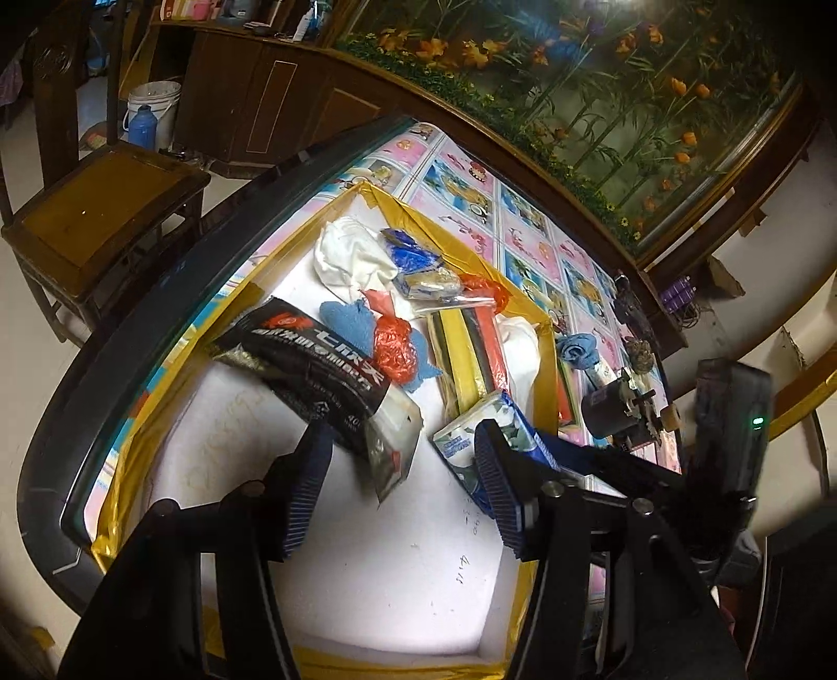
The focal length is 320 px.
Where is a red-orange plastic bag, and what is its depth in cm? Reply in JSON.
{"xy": [396, 357], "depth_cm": 18.5}
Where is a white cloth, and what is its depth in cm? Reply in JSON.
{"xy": [350, 258], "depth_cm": 20.7}
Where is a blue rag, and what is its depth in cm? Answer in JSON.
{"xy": [576, 350], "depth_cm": 32.2}
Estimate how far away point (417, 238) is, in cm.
27.1
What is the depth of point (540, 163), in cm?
113.5
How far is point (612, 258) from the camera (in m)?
1.288
